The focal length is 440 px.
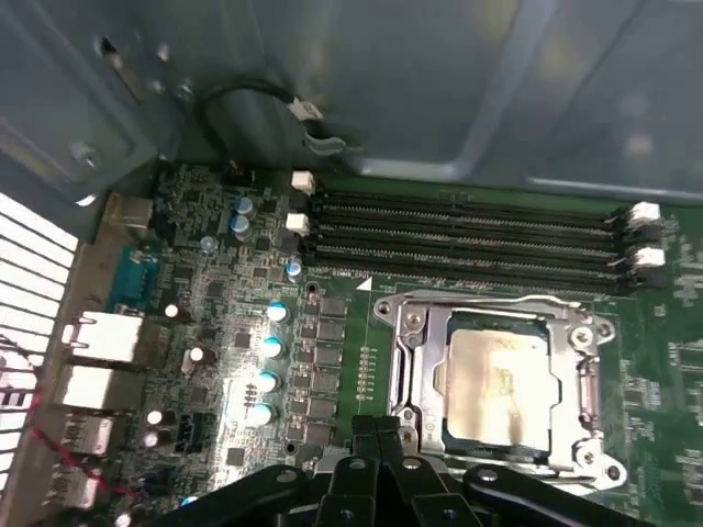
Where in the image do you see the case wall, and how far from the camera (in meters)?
(439, 89), 0.154 meters

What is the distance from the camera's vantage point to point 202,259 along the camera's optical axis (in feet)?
0.645

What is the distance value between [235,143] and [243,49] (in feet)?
0.174

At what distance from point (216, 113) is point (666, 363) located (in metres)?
0.211

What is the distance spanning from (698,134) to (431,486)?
15.7 cm

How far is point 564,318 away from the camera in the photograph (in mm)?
182

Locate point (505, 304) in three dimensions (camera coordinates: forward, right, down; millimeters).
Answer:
(185, 67, 15)

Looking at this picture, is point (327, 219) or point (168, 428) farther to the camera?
point (327, 219)

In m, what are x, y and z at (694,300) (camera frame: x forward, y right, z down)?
(0.188, 0.151, 0.014)

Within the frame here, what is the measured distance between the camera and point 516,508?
0.097 metres

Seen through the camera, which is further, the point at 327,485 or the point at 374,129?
the point at 374,129

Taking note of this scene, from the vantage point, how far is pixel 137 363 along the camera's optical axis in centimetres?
16.2

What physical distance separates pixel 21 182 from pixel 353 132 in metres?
0.119

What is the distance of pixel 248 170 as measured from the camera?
0.210m

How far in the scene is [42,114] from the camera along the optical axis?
118 millimetres

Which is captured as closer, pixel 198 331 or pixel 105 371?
pixel 105 371

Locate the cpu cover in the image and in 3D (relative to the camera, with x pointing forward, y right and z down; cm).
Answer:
(423, 331), at (18.1, 3.1, 2.6)

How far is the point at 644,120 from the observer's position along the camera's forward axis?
15.3 centimetres

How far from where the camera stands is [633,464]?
16.9cm
